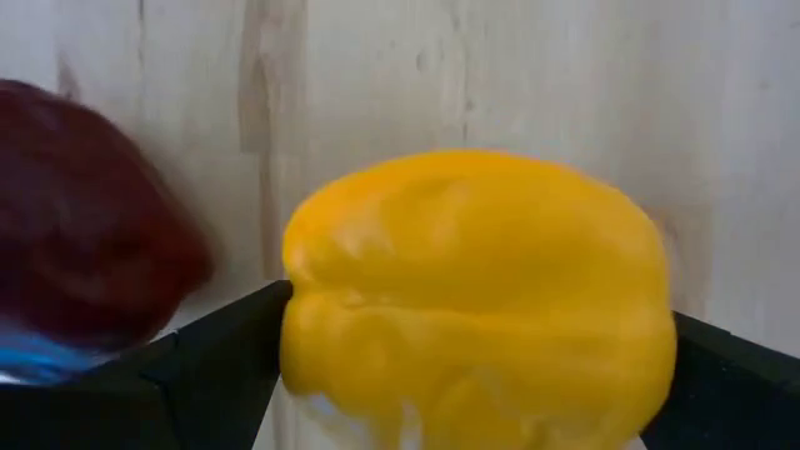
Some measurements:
Q1. Is the separation between the maroon fruit at pixel x=88, y=225 and the tool tip below 5 cm? Reply YES or NO.
A1. NO.

Q2. How far is the yellow fruit at pixel x=475, y=300 from me, looking through this camera?
A2. 6.8 cm.

